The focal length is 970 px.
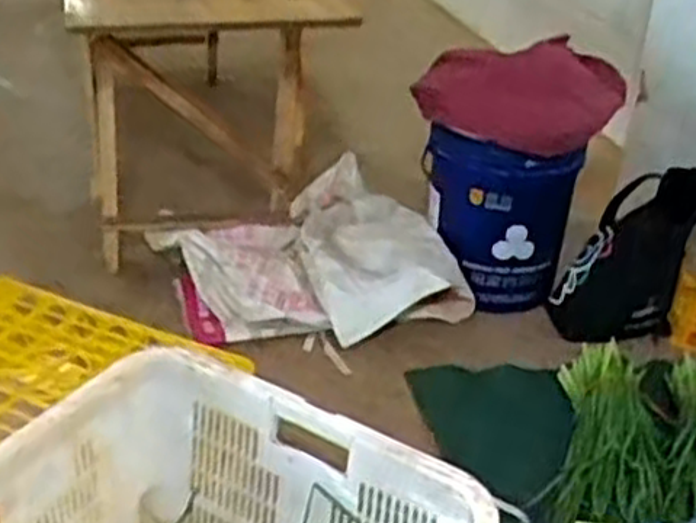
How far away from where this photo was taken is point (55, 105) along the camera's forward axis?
2168 millimetres

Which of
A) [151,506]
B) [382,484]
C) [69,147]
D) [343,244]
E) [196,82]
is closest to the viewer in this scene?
[382,484]

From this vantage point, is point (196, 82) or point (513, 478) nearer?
point (513, 478)

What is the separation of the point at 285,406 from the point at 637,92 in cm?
105.0

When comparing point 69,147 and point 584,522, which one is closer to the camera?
point 584,522

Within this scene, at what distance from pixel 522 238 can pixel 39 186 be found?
1.129 m

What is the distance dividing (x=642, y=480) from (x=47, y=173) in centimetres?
144.5

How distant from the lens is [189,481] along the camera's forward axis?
1.141m

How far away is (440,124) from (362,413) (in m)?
0.478

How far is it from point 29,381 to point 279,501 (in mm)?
393

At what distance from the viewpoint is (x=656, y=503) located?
132.9 cm

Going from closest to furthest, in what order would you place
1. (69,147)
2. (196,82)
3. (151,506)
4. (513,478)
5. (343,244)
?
(151,506), (513,478), (343,244), (69,147), (196,82)

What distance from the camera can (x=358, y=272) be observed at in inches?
65.18

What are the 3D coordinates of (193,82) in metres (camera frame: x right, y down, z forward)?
(-0.388, -0.452, 2.411)

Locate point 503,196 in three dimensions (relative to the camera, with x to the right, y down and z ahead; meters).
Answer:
(0.244, -0.102, 1.534)

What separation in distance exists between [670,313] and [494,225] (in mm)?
328

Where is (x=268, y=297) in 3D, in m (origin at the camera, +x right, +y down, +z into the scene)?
(-0.135, 0.060, 1.631)

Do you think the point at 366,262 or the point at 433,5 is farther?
the point at 433,5

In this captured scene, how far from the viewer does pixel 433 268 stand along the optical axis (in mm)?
1592

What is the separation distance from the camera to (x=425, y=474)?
0.954 m

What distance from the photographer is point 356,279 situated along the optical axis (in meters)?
1.650

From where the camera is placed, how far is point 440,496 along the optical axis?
3.105 ft

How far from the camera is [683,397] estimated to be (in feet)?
4.968
